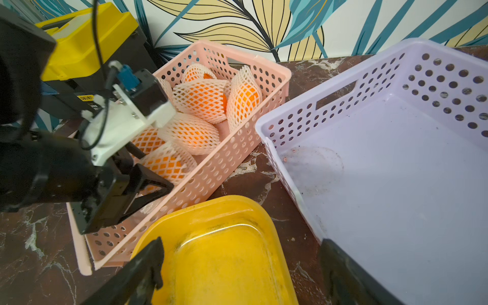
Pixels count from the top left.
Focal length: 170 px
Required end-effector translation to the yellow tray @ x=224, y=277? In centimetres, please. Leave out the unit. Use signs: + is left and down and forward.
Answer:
2.0, 13.9, 6.2
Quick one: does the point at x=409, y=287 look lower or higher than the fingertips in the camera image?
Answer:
Lower
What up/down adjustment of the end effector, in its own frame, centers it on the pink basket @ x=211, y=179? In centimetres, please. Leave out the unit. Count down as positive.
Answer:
6.1
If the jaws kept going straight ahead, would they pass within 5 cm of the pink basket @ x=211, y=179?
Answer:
No
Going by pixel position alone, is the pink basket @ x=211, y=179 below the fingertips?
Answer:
No
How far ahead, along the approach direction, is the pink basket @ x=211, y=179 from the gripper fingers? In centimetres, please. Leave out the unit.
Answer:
14.6
